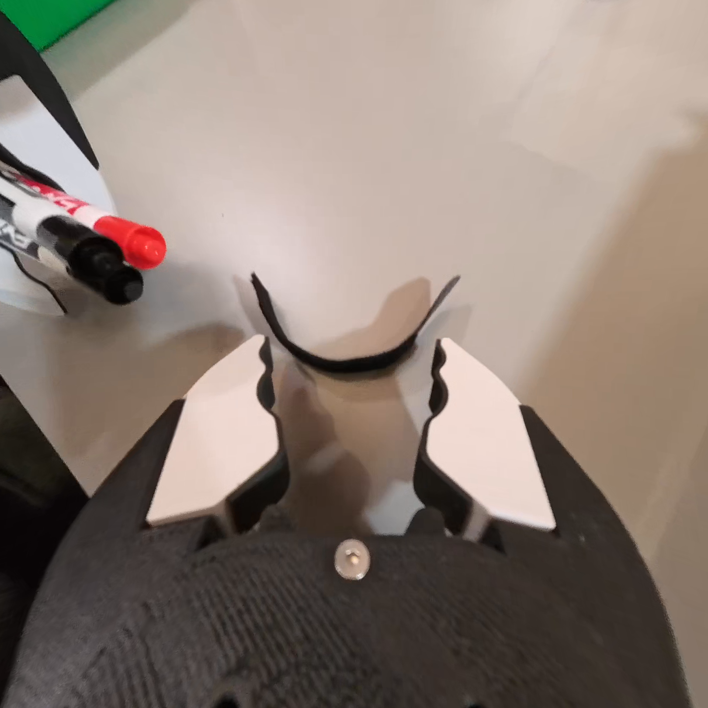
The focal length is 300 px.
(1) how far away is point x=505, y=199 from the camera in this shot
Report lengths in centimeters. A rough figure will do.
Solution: 18 centimeters.
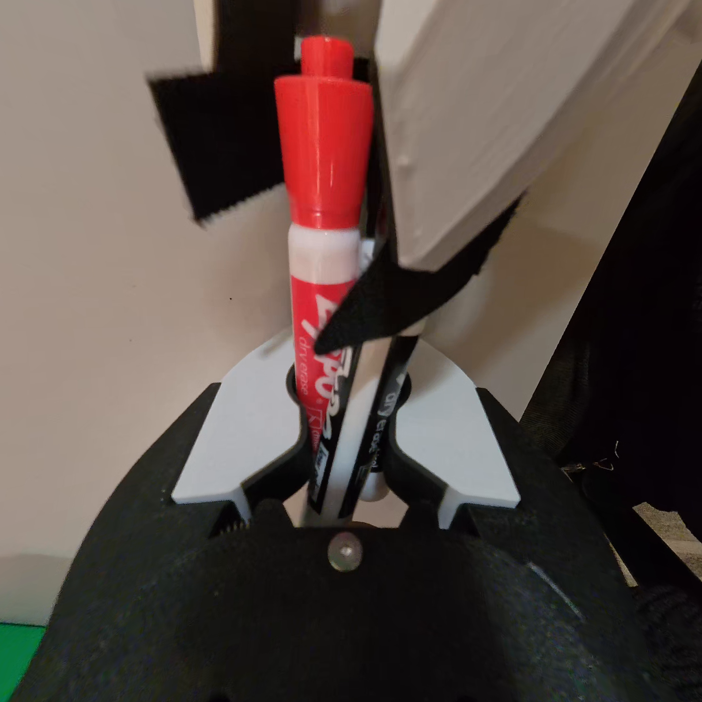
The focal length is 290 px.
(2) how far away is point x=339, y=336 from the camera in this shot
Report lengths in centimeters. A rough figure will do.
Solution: 6 centimeters.
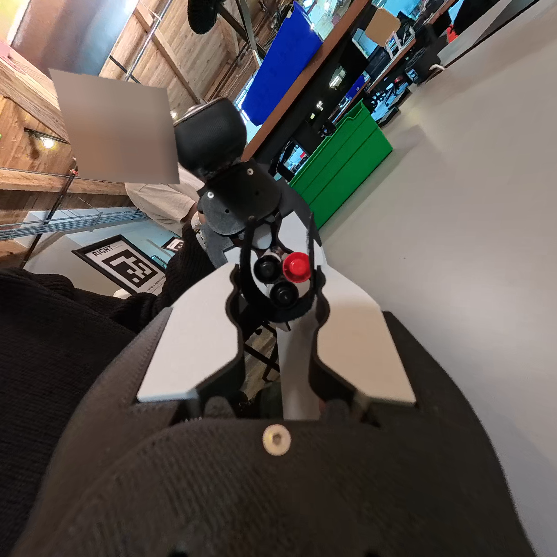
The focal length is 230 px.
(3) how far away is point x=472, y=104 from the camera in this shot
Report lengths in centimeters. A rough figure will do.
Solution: 29 centimeters.
